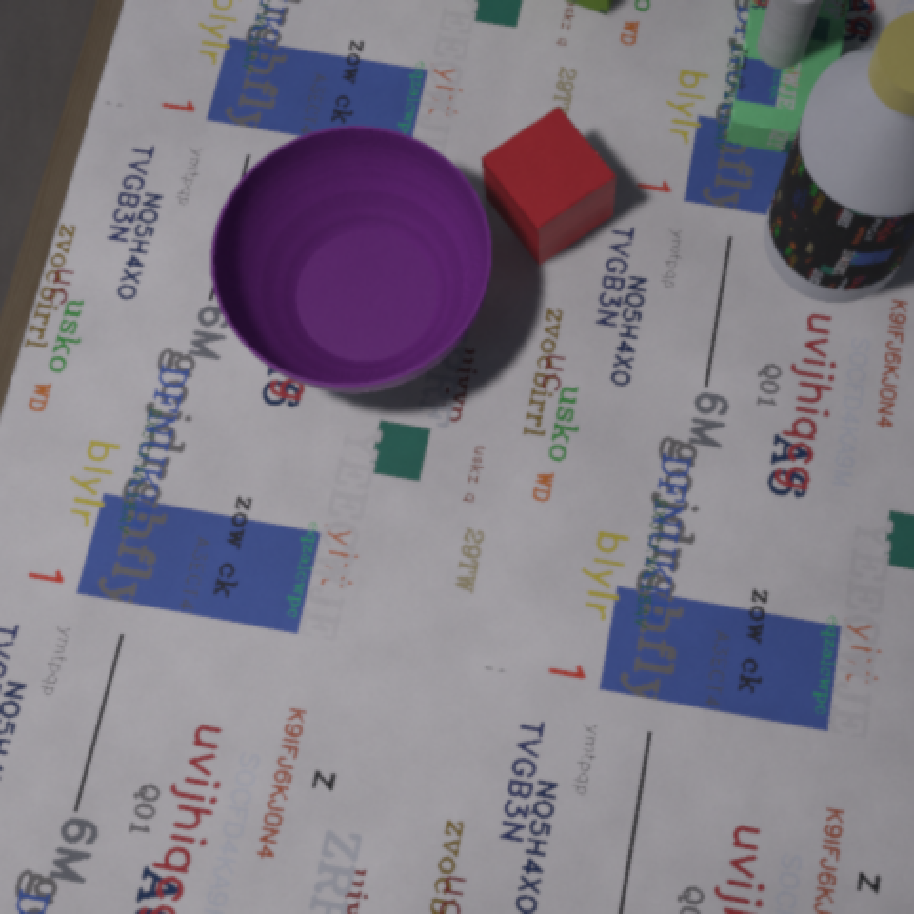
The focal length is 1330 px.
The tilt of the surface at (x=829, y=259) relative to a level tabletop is 90 degrees.
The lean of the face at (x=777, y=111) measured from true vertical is 90 degrees.
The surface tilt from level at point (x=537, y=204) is 1 degree.
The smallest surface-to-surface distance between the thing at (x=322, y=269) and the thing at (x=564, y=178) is 0.6 inches.
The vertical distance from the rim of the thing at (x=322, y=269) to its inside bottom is 1.7 inches.
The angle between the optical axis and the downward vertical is 15 degrees.
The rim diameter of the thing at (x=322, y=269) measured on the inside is 4.1 inches.
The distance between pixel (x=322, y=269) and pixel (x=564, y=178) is 4.2 inches.
